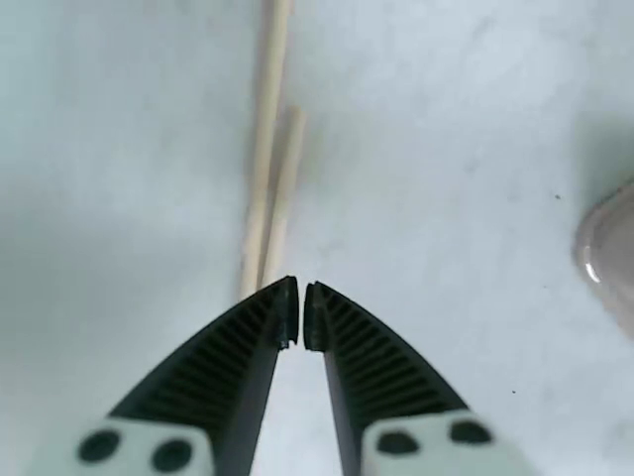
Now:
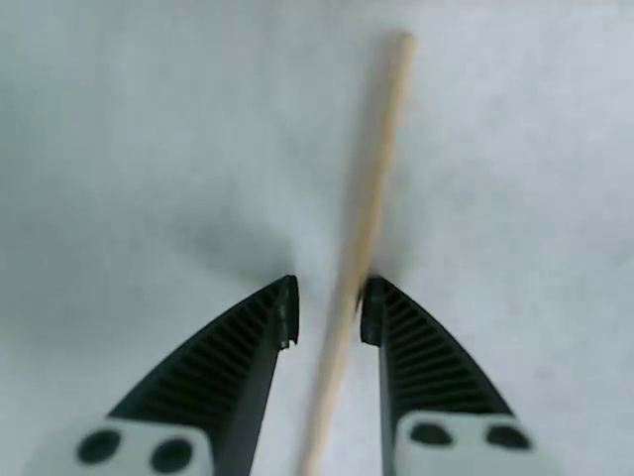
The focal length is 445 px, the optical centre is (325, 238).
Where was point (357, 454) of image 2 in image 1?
[291, 378]
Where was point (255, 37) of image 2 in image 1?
[180, 27]
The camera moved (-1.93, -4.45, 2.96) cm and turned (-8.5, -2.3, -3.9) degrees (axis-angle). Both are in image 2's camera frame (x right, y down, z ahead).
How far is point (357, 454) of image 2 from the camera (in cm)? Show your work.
In image 1: (291, 378)
Lens distortion: small
Corrected for the turn = (291, 378) rotated by (8.5, 2.3, 3.9) degrees = (303, 306)
Disparity in y = 306 - 454 = -148 px
Pixels from centre = 306 - 238 = 68 px
Depth = (focal length * move down - pixels from centre * move ahead) / disparity = (445 * (-4.45) - 68 * 2.96) / (-148) = (-1980.25 - 201.28) / (-148) = -2181.53 / (-148) = 14.7 cm
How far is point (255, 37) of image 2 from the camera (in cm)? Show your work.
In image 1: (180, 27)
Lens distortion: small
Corrected for the turn = (180, 27) rotated by (8.5, 2.3, 3.9) degrees = (206, -67)
Disparity in y = -67 - 37 = -104 px
Pixels from centre = -67 - 238 = -305 px
Depth = (focal length * move down - pixels from centre * move ahead) / disparity = (445 * (-4.45) - (-305) * 2.96) / (-104) = (-1980.25 - (-902.8)) / (-104) = -1077.45 / (-104) = 10.4 cm
